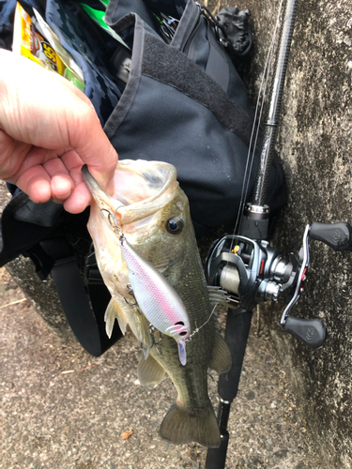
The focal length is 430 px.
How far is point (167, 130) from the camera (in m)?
0.346
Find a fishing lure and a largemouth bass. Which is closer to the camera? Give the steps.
Fishing lure: at (155, 294), depth ~ 23.5 cm
Largemouth bass: at (181, 267), depth ~ 31.0 cm
Depths: 23.5 < 31.0
Closer: fishing lure
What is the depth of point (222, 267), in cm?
35.2
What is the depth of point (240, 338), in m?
0.374
